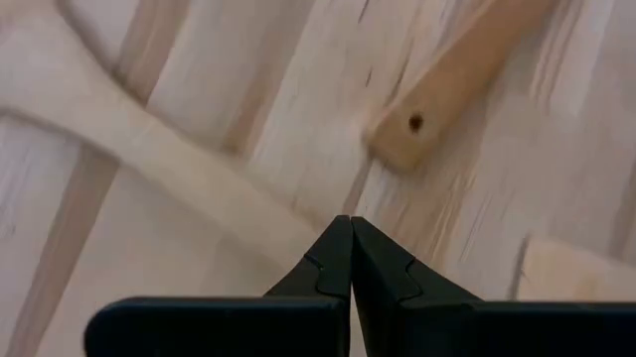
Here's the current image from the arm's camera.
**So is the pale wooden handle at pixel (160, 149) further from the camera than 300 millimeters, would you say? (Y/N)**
N

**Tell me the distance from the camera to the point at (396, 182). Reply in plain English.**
Depth: 133 millimeters.

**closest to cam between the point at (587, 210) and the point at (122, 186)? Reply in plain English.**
The point at (122, 186) sits closer.

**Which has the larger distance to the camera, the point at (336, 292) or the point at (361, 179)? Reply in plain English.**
Looks like the point at (361, 179).

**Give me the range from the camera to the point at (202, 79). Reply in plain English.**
It's about 123 millimeters away.

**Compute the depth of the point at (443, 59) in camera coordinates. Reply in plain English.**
Depth: 133 millimeters.

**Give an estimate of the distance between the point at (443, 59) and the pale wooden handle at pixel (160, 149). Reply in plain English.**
Around 117 millimeters.

